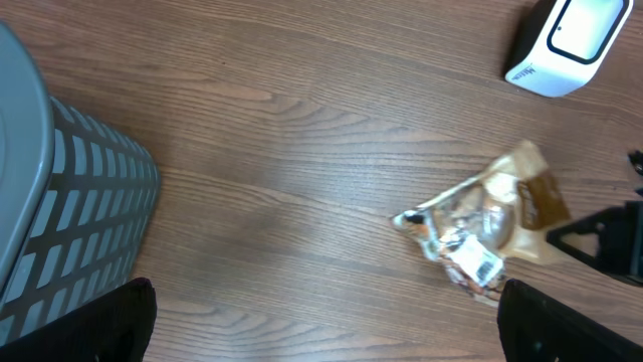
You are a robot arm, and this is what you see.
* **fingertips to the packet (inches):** 16.3
